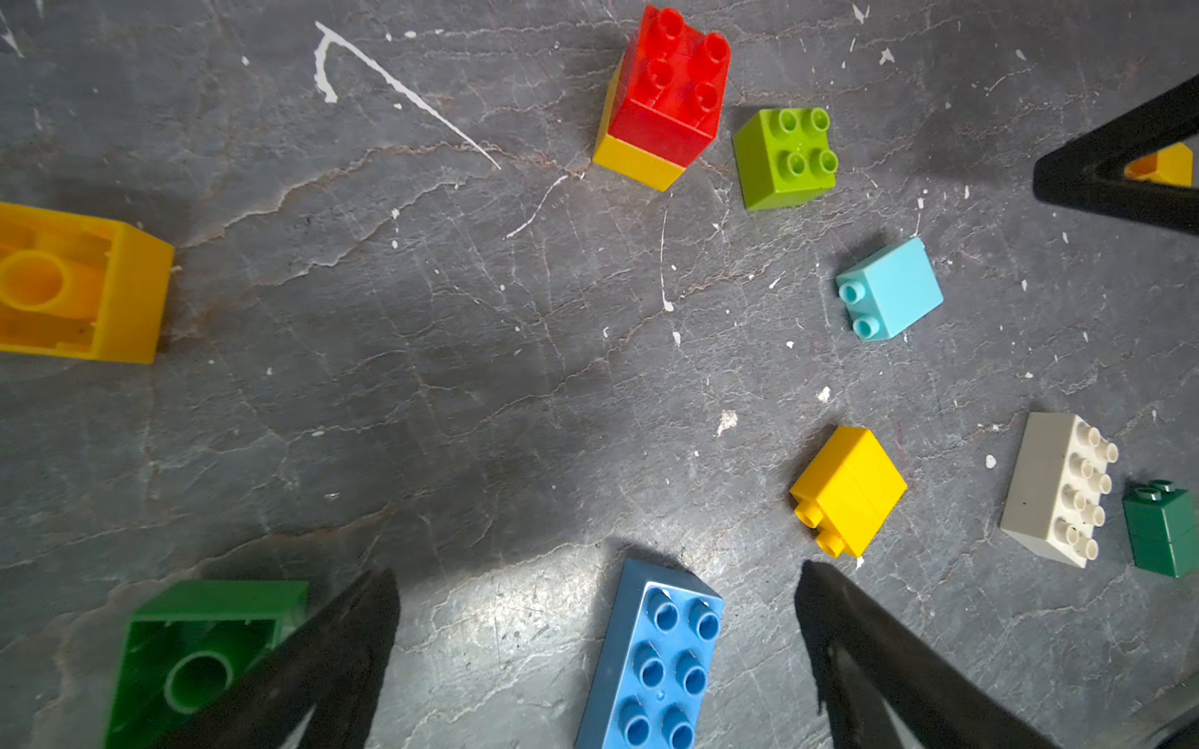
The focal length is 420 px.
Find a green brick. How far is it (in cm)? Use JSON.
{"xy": [789, 165], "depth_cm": 16.0}
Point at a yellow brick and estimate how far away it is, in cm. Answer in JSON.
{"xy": [851, 487], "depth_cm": 16.9}
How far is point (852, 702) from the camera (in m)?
0.081
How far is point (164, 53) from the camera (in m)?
0.123
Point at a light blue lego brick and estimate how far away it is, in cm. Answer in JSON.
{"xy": [668, 612], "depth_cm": 13.7}
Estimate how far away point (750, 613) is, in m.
0.169
